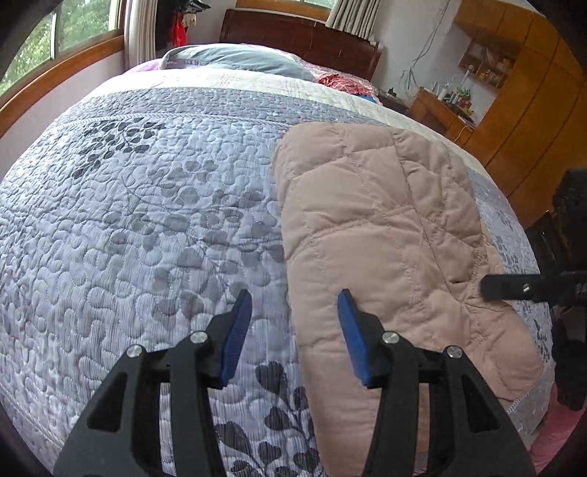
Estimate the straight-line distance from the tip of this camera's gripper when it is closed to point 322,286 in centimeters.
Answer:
1.9

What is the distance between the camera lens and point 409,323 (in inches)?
4.47

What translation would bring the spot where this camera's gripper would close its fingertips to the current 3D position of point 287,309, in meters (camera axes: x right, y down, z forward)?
(-0.006, 0.019, 0.047)

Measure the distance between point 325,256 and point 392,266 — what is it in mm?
42

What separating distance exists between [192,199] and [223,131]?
0.481ft

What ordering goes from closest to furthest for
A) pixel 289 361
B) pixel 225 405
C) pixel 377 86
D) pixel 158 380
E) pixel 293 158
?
pixel 158 380, pixel 225 405, pixel 289 361, pixel 293 158, pixel 377 86

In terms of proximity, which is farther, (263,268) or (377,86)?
(377,86)

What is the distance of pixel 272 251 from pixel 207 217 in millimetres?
72

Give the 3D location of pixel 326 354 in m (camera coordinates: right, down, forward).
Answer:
(0.017, 0.063, 0.115)

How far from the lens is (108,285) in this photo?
143 mm

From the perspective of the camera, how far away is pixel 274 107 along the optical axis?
1.225ft

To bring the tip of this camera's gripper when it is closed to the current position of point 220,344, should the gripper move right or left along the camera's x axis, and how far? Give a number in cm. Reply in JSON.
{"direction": "left", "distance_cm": 2.8}

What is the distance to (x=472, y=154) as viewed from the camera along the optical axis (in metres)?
1.454

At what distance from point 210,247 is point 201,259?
0.014 meters

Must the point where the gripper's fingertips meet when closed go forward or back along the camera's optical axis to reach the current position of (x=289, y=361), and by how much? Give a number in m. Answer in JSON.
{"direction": "forward", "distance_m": 0.024}

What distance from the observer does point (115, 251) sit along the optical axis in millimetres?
159

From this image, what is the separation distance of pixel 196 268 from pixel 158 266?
35mm

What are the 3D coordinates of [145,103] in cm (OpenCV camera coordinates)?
(-29.5, -27.6, 30.8)

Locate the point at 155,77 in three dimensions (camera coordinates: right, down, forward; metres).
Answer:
(-0.384, -0.454, 0.402)

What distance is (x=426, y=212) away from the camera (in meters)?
0.147

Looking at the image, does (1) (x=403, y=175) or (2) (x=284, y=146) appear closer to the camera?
(1) (x=403, y=175)

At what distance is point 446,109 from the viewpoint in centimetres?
171.1

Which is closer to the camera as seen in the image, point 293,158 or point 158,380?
point 158,380

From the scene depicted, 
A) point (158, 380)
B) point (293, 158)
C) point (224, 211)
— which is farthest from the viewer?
point (224, 211)

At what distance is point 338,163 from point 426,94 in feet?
9.791

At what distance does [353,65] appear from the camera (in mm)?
1902

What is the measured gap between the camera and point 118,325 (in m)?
0.130
